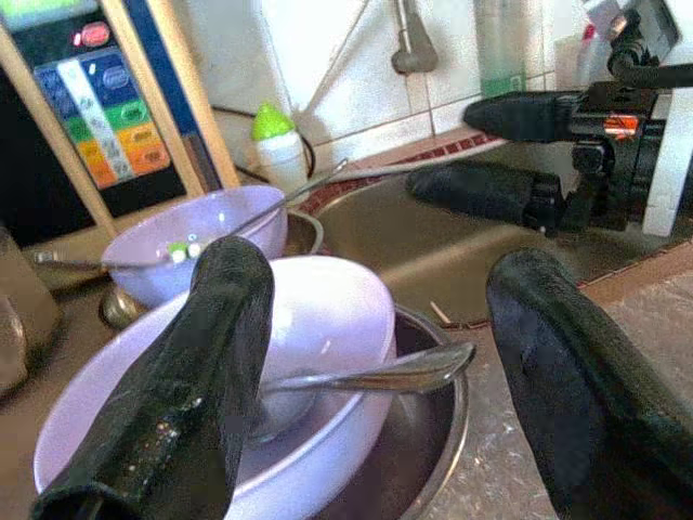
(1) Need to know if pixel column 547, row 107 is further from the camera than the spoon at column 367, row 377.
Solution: Yes.
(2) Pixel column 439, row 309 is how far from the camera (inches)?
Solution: Its depth is about 20.9 inches.
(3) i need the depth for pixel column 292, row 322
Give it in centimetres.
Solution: Depth: 23.9 centimetres.
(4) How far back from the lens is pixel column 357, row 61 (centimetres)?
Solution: Its depth is about 57.7 centimetres.
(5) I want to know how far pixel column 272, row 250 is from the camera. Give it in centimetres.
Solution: Looks like 32.4 centimetres.
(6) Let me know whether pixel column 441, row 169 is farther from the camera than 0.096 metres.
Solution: Yes.
